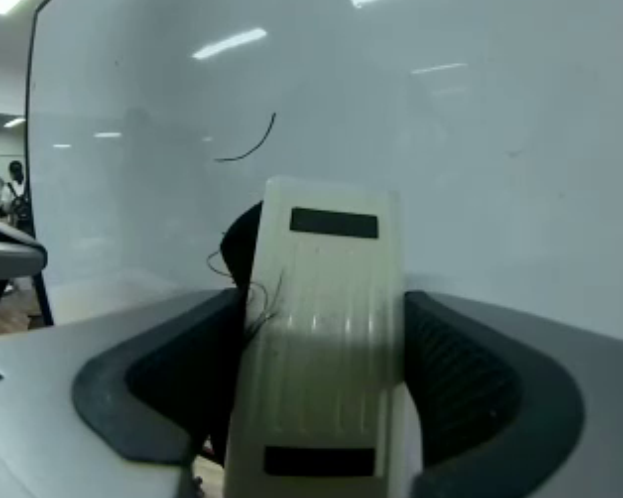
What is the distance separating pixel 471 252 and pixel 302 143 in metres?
0.18

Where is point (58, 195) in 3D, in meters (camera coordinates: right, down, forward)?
(-0.496, -0.070, 0.491)

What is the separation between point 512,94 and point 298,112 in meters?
0.19

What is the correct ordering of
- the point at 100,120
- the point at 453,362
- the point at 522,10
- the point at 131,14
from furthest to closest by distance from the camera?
the point at 100,120 > the point at 131,14 > the point at 522,10 > the point at 453,362

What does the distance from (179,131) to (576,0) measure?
1.418 feet

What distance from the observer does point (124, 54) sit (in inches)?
13.13

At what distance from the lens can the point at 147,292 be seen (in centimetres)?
42.4

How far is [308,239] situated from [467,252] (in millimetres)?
195

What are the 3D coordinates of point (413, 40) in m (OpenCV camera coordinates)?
(0.089, -0.171, 0.203)

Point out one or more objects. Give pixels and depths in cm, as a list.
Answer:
- cream eraser (318, 336): 9.8 cm

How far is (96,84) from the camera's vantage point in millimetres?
373

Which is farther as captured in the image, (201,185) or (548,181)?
(201,185)

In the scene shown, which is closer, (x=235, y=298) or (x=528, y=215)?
(x=235, y=298)

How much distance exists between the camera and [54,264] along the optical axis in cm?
56.5

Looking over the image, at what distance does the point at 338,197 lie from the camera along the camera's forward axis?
0.10 meters

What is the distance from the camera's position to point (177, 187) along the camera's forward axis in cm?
34.7

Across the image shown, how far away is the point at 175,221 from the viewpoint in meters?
0.36

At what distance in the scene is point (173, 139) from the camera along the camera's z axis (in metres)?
0.33
